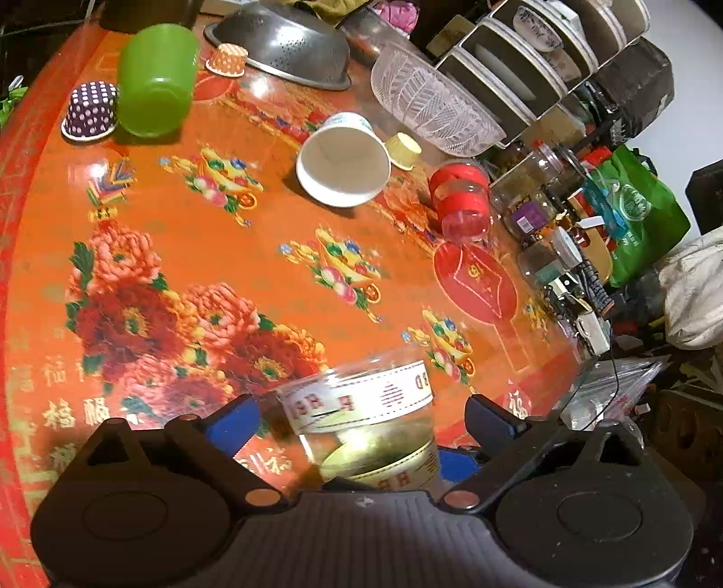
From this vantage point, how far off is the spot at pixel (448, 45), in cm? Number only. 97.5
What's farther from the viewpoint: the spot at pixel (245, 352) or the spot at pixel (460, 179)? spot at pixel (460, 179)
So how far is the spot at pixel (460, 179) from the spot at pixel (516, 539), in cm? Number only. 35.4
